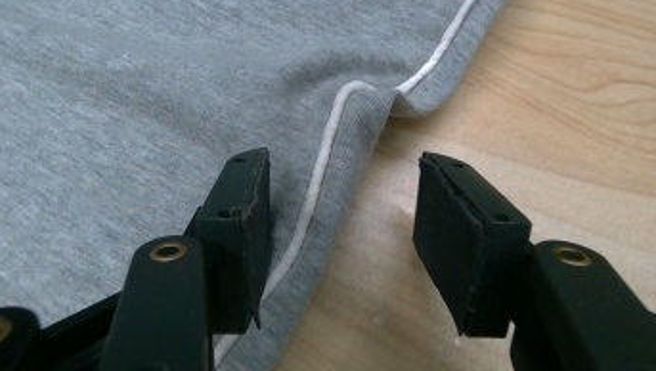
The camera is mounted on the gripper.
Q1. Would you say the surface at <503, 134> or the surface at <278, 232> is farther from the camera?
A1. Seen from the camera, of the surface at <503, 134> and the surface at <278, 232> the further one is the surface at <503, 134>.

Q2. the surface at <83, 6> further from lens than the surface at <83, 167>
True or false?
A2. True

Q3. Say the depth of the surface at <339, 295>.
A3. The depth at the surface at <339, 295> is 11.0 centimeters.

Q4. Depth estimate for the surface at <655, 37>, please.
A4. Along the camera's viewing axis, the surface at <655, 37> is 14.1 centimeters out.

